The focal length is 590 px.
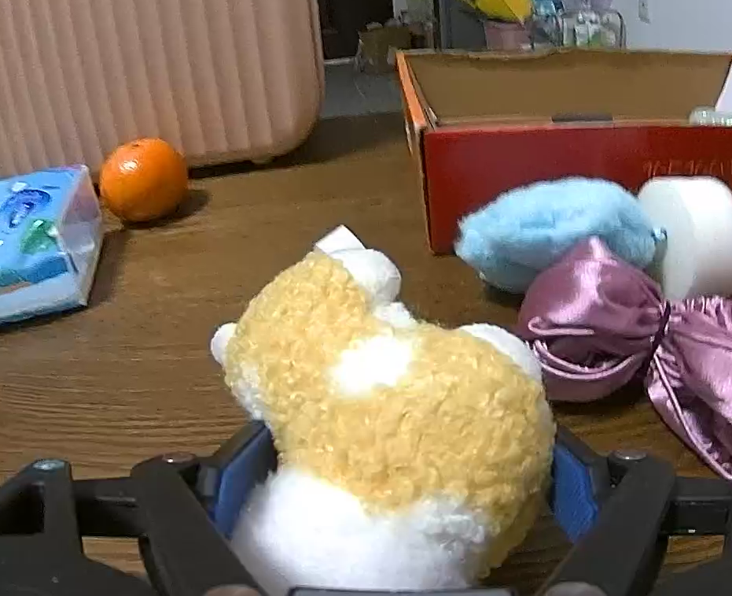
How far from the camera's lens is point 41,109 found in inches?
15.94

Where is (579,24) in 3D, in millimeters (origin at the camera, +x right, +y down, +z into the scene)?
(687, -891, 1682)

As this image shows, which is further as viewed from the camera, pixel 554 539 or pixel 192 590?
pixel 554 539

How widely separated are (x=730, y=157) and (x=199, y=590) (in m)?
0.322

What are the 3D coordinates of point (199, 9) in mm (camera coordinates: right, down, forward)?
(-122, -204, 373)

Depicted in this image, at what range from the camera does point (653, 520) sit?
0.077 metres

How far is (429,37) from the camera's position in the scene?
12.085ft

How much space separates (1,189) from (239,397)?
26.9 centimetres

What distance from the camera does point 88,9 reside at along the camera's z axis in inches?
14.38

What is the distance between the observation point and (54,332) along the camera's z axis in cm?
29.1

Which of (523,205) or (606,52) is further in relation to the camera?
(606,52)

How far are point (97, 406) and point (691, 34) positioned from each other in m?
1.645

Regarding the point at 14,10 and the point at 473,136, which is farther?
the point at 14,10

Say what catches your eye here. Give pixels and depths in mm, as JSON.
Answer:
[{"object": "red box", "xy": [575, 150], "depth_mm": 274}]

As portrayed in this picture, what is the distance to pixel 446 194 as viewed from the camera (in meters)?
0.290

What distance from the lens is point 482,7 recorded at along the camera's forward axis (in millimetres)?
2386

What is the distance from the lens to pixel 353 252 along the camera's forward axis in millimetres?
160
